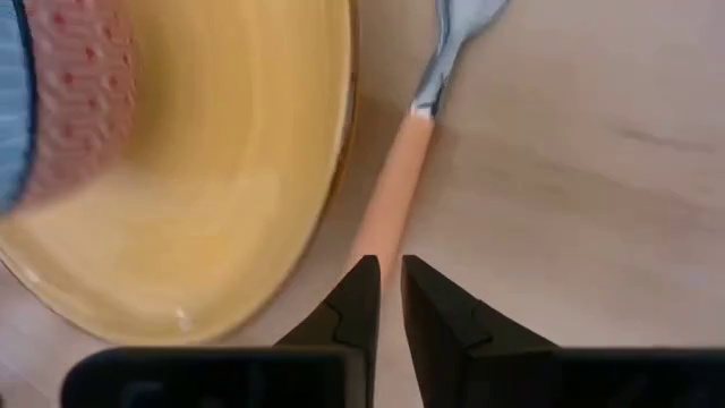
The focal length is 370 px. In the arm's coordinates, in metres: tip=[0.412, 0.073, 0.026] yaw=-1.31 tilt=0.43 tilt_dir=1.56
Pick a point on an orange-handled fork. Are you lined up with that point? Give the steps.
Orange-handled fork: pixel (395, 186)
Spot straight below the gripper: (424, 235)
Offset right in the image ≈ -0.010 m
Offset up in the image ≈ 0.019 m
Image right, in the arm's axes = (cos(yaw), sin(yaw)) = (cos(-1.31), sin(-1.31)) = (0.258, -0.966)
Image up, in the arm's axes = (-sin(yaw), cos(yaw)) = (0.966, 0.258)
Move = offset right × image right + offset up × image up = -0.010 × (0.258, -0.966) + 0.019 × (0.966, 0.258) = (0.016, 0.015) m
Goal = tip + move = (0.412, 0.073) + (0.016, 0.015) = (0.428, 0.088) m
Length of the move = √(0.016² + 0.015²) = 0.022 m
Lined up (within 0.02 m)? 0.022 ≥ 0.02, so no
